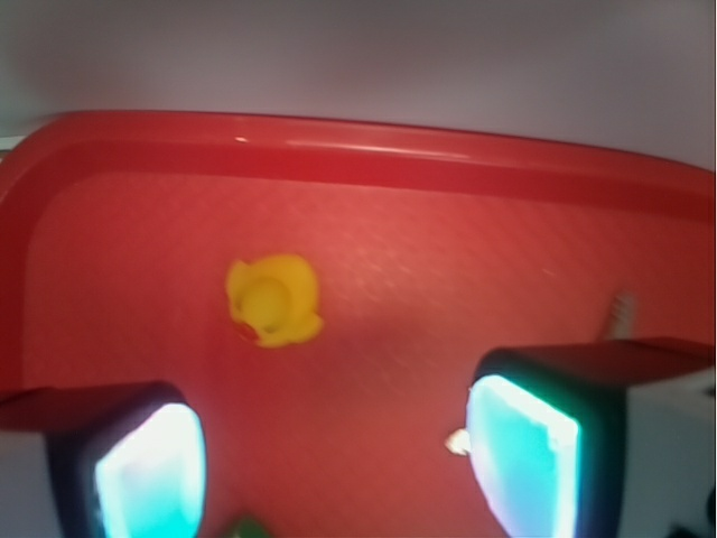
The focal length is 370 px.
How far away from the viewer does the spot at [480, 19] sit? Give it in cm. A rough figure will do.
Approx. 8 cm
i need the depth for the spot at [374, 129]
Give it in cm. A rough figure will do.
Approx. 12 cm
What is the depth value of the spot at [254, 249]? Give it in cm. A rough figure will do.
Approx. 13 cm
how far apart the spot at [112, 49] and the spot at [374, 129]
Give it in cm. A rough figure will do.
Approx. 8 cm
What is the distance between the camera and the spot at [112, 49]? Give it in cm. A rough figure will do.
Approx. 9 cm
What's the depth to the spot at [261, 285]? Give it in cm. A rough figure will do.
Approx. 11 cm
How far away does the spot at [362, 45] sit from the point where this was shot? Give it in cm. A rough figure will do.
Approx. 9 cm
